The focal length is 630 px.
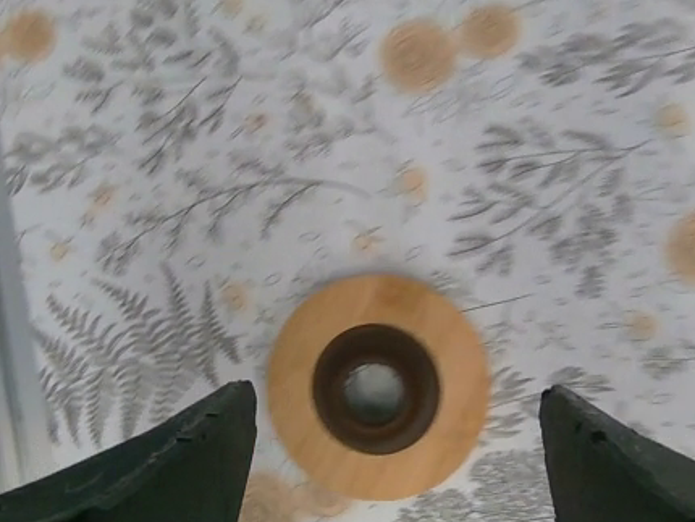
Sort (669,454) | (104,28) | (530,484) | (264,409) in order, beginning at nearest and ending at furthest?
1. (669,454)
2. (530,484)
3. (264,409)
4. (104,28)

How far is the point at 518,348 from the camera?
32.8cm

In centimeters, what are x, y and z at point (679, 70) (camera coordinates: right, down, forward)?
(17.2, -9.9, 31.9)

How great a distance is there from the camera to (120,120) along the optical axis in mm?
375

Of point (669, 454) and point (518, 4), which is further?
point (518, 4)

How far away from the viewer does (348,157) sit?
35.0cm

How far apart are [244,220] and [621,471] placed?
0.294 meters

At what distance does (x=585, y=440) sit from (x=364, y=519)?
264 mm

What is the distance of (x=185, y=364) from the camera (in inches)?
14.25

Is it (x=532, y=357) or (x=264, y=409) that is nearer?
(x=532, y=357)

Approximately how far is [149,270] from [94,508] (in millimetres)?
307

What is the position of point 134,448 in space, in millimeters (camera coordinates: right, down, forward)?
(-33, 29, 99)

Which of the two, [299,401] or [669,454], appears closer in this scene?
[669,454]

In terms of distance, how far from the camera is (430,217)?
34.0 centimetres

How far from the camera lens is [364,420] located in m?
0.333

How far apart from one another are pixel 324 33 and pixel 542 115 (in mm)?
126

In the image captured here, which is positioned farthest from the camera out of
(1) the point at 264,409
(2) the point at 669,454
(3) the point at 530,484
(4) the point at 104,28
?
(4) the point at 104,28

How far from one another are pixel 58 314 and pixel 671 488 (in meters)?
0.366

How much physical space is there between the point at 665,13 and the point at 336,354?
9.68 inches

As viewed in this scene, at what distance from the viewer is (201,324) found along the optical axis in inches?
14.22

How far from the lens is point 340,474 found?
0.333m

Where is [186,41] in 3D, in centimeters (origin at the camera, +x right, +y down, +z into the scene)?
(-8.8, -12.1, 36.9)

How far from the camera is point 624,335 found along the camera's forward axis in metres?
0.318
